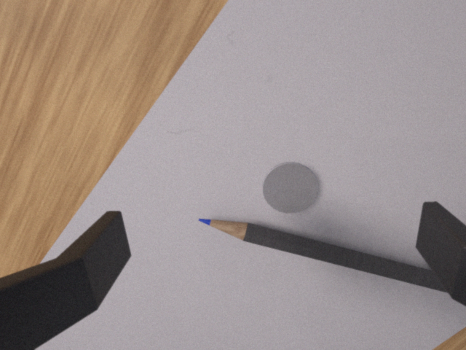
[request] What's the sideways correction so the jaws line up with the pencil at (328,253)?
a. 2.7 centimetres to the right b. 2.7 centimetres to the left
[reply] a. 2.7 centimetres to the right
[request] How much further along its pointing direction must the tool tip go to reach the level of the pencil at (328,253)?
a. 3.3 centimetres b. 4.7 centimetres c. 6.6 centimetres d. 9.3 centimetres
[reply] b. 4.7 centimetres
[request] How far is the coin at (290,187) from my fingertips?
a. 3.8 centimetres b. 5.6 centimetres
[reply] b. 5.6 centimetres
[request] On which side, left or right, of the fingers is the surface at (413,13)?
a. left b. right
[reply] b. right
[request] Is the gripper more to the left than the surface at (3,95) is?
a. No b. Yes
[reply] a. No
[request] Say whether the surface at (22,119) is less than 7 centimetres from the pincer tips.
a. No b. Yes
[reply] a. No
